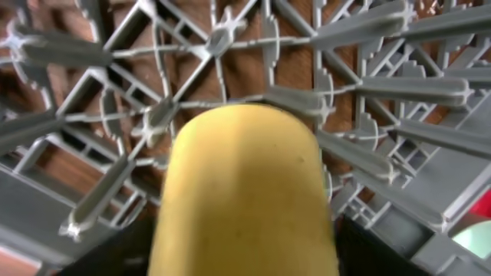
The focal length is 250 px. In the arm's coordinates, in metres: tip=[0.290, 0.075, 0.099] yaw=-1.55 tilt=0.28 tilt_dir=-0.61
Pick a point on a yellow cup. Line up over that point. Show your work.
Yellow cup: at (242, 192)
Spot straight below the gripper: (222, 152)
Offset right in the picture ≈ -0.003 m
Offset up in the picture ≈ 0.021 m (measured in the arm's xy plane; from this camera angle, the point appears below the landing spot)
Picture right, in the arm's axes = (cos(yaw), sin(yaw)) = (cos(-1.55), sin(-1.55)) = (0.021, -1.000)
Picture up, in the arm's axes = (-sin(yaw), cos(yaw)) = (1.000, 0.021)
Move = offset right · picture right + offset up · picture up = -0.003 · (0.021, -1.000) + 0.021 · (1.000, 0.021) = (0.021, 0.003) m
Goal = tip + move = (0.290, 0.075) + (0.021, 0.003) = (0.311, 0.078) m
Distance to move = √(0.021² + 0.003²) = 0.021 m
Lined up before moving (within 0.02 m)? 0.021 ≥ 0.02, so no
